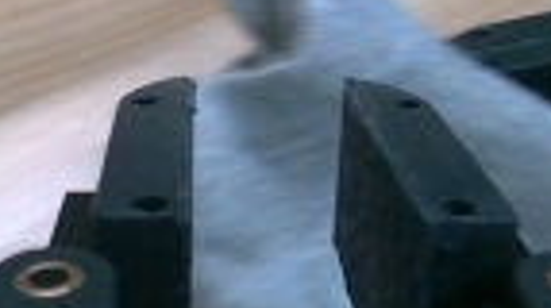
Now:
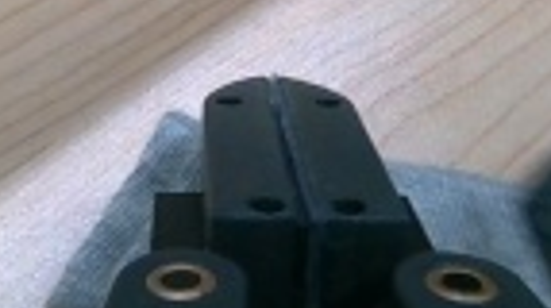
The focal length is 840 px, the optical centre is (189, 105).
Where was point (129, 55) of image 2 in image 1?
[167, 17]
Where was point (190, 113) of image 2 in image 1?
[212, 65]
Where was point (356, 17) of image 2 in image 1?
hidden
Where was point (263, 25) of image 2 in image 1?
hidden
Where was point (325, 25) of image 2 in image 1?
hidden
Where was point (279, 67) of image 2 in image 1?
hidden
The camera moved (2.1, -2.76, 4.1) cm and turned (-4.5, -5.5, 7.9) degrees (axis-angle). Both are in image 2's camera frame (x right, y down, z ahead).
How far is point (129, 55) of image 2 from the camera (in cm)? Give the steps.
Match in image 1: (167, 17)
Lens distortion: small
Corrected for the turn = (167, 17) rotated by (4.5, 5.5, -7.9) degrees = (231, -52)
Disparity in y = -52 - 55 = -107 px
Pixels from centre = -52 - 105 = -157 px
Depth = (focal length * move down - pixels from centre * move ahead) / disparity = (840 * (-2.76) - (-157) * 4.1) / (-107) = (-2318.4 - (-643.7)) / (-107) = -1674.7 / (-107) = 15.7 cm
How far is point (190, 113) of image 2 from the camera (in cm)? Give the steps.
Match in image 1: (212, 65)
Lens distortion: small
Corrected for the turn = (212, 65) rotated by (4.5, 5.5, -7.9) degrees = (283, -10)
Disparity in y = -10 - 113 = -123 px
Pixels from centre = -10 - 105 = -115 px
Depth = (focal length * move down - pixels from centre * move ahead) / disparity = (840 * (-2.76) - (-115) * 4.1) / (-123) = (-2318.4 - (-471.5)) / (-123) = -1846.9 / (-123) = 15.0 cm
